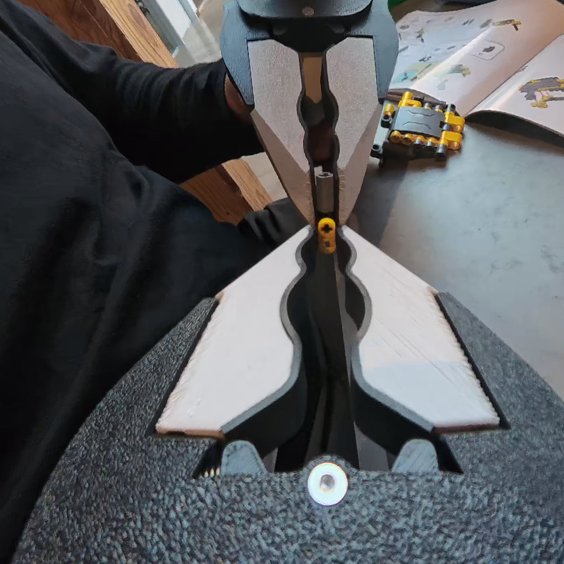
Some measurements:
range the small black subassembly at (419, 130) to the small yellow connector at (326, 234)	13.4cm
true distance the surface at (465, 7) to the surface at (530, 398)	42.2cm
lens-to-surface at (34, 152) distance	21.7cm
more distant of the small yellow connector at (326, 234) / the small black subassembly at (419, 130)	The small black subassembly
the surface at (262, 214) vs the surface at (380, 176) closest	The surface at (380, 176)
